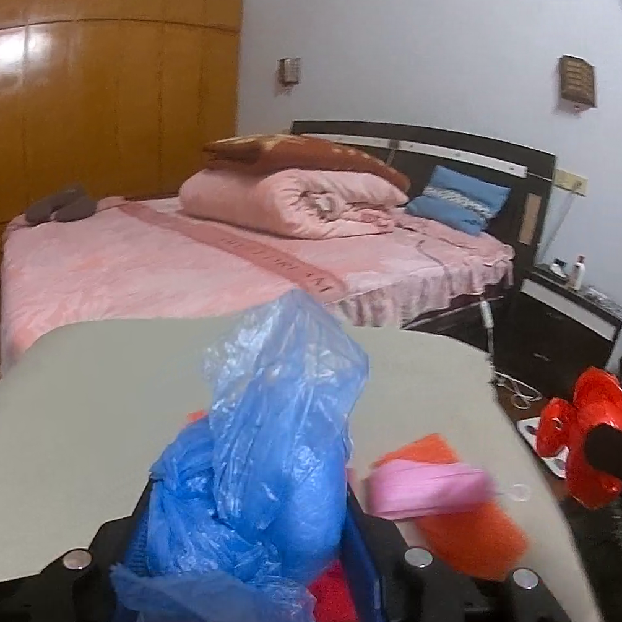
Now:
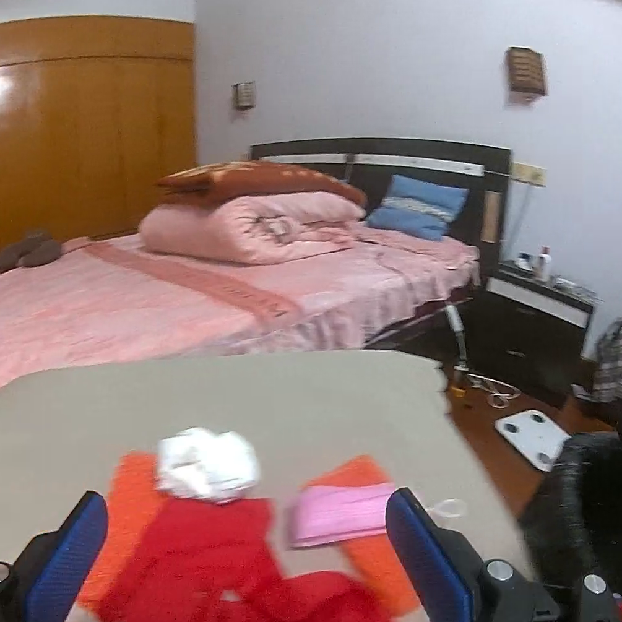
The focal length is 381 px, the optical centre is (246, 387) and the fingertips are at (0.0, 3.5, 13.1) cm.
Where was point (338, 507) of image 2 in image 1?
[418, 483]
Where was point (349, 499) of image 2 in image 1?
[429, 475]
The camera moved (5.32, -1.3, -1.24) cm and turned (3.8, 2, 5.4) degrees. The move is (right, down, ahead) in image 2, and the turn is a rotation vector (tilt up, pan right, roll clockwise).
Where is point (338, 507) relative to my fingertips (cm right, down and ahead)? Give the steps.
Same point in image 1: (418, 483)
Lens distortion: too large to triangulate
Estimated depth ≈ 24.6 cm
Right of the camera ≈ 6.3 cm
Down from the camera ≈ 8.2 cm
From the fingertips = (right, down, depth) - fingertips = (6.3, 8.2, 24.6) - (0.0, 3.5, 13.1) = (6.3, 4.7, 11.5) cm
Would the fingertips close on that exact spot? no
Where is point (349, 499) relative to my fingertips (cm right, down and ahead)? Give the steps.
Same point in image 1: (429, 475)
Lens distortion: too large to triangulate
Estimated depth ≈ 24.9 cm
Right of the camera ≈ 7.2 cm
Down from the camera ≈ 7.7 cm
From the fingertips = (right, down, depth) - fingertips = (7.2, 7.7, 24.9) - (0.0, 3.5, 13.1) = (7.2, 4.2, 11.8) cm
Would the fingertips close on that exact spot? no
